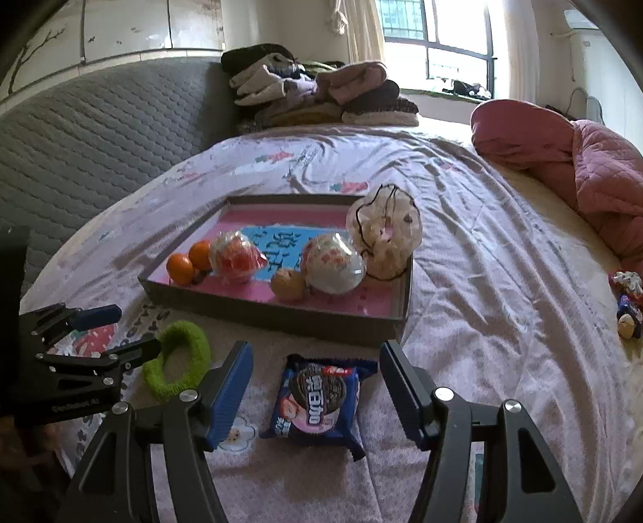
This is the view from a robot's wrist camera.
farther target (the spot at column 469, row 170, the blue cookie packet at column 317, row 403): spot at column 469, row 170
depth of the spot at column 293, row 454 (centimetres): 12.7
the tray at column 276, row 317 range from camera (centimetres): 20.1
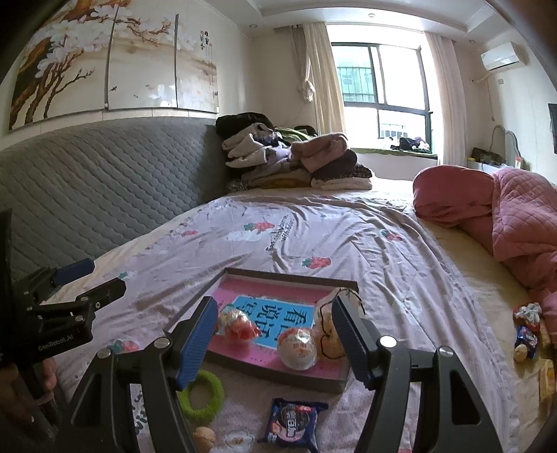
farther target (the spot at column 346, row 406, the blue snack packet at column 294, row 425): spot at column 346, row 406
depth of the spot at column 228, row 122 (centimetres): 136.0
the spot at column 212, row 180 range from camera (centimetres): 131.7
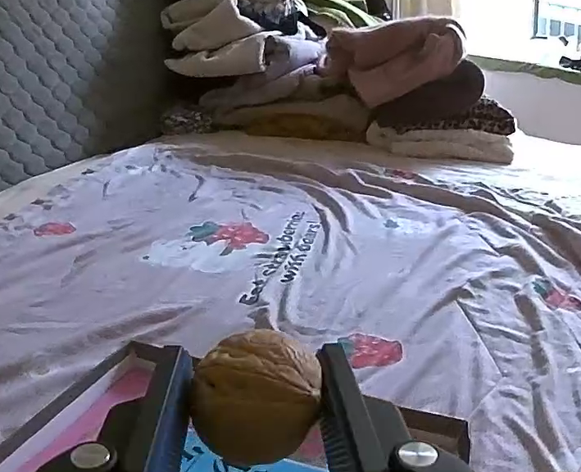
farther target (the brown walnut at column 257, row 407, the spot at column 569, row 20): spot at column 569, row 20
depth of the tray at column 433, row 428 (centimetres): 35.6
the spot at column 493, row 15 range from camera (centimetres): 293.5
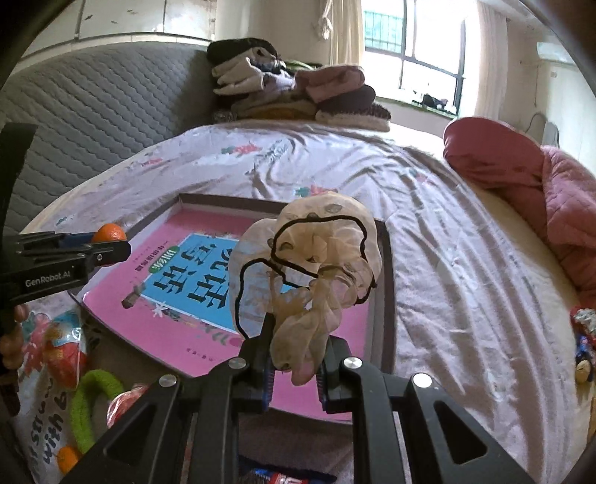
farther target (the spot at column 315, row 213, the spot at column 204, row 293): spot at column 204, row 293
depth of the spot at column 452, row 148 (centimetres): 55.3
the spot at column 397, row 280 range from camera (centimetres): 22.3
